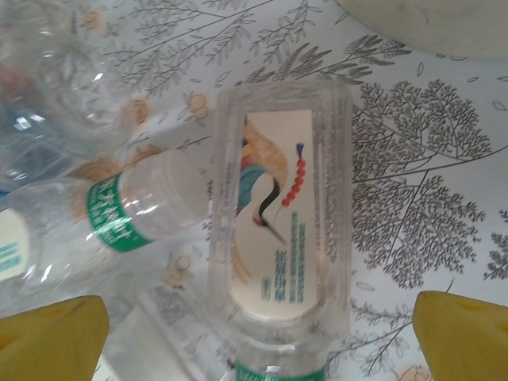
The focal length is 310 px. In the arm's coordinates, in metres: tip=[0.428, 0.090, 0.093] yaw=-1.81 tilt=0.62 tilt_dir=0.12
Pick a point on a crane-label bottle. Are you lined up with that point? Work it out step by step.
Crane-label bottle: pixel (278, 230)
Where the gripper would land if lowered straight down: (272, 296)
Error right in the image ~ 0.004 m
Error up in the image ~ 0.024 m
Image right, in the arm's axes = (cos(yaw), sin(yaw)) = (cos(-1.81), sin(-1.81)) = (-0.237, -0.972)
Image up, in the arm's axes = (-sin(yaw), cos(yaw)) = (0.972, -0.237)
Move = error right * image right + error up * image up = 0.004 * (-0.237, -0.972) + 0.024 * (0.972, -0.237) = (0.022, -0.010) m
Target = tip + move = (0.428, 0.090) + (0.022, -0.010) = (0.450, 0.080) m
Length of the move = sqrt(0.022**2 + (-0.010)**2) = 0.024 m
Lined up (within 0.02 m)? 0.024 >= 0.02, so no
